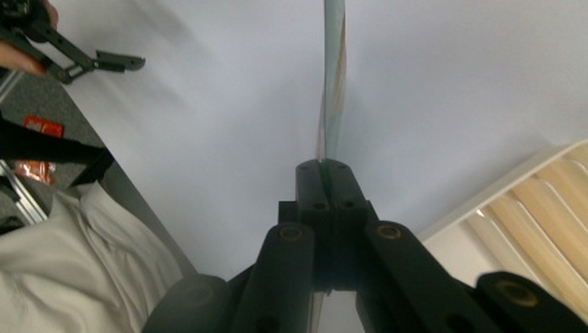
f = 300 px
* **the tray seen at <533, 200> camera depth:** 25.6 cm
* **farther from lens, the spot at pixel <384, 272> or the spot at pixel <96, 315>:** the spot at pixel <96, 315>
* **true distance the tray seen at <533, 200> to the spot at pixel <182, 56>:** 37.8 cm
